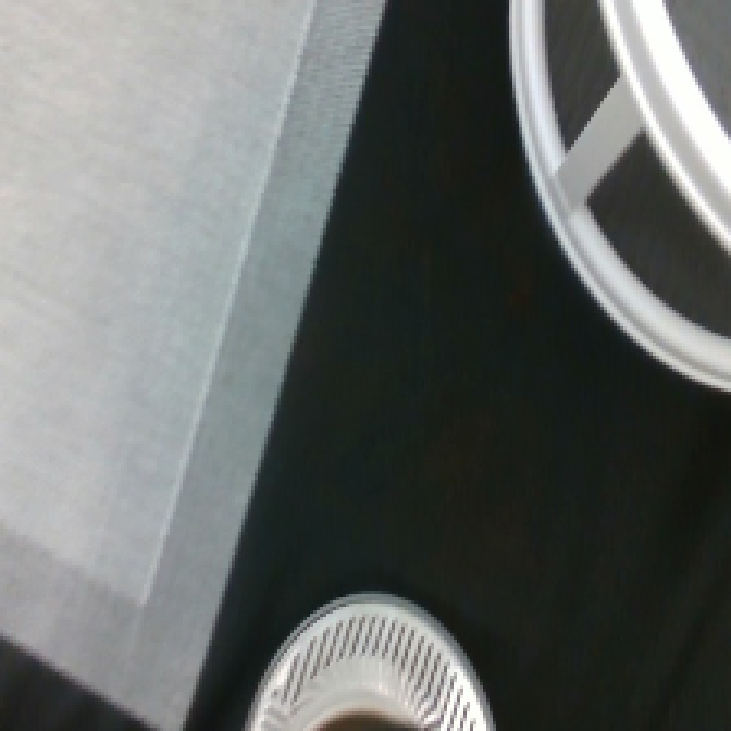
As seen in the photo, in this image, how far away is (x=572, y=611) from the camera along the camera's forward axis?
49.3 centimetres

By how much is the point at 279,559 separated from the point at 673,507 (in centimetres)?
24.4

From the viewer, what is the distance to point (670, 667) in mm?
493

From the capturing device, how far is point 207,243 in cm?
50.0

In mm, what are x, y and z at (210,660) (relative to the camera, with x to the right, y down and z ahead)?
(-100, 118, 483)

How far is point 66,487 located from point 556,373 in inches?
11.95

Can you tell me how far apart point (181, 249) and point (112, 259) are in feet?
0.137

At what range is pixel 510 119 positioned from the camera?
1.679 feet

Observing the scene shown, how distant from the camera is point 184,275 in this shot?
0.499m

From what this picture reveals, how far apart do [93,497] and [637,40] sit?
350mm

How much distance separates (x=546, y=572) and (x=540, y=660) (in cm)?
3.6

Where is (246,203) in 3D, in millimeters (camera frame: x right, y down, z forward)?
(-82, -68, 503)

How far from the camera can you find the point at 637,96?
0.345 meters

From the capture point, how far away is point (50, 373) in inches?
19.39

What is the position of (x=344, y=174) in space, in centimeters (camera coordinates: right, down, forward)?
(-2.1, -8.1, 50.6)

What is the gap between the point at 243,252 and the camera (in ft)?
1.643

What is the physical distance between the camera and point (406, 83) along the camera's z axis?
51.1cm

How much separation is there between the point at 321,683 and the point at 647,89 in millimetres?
270
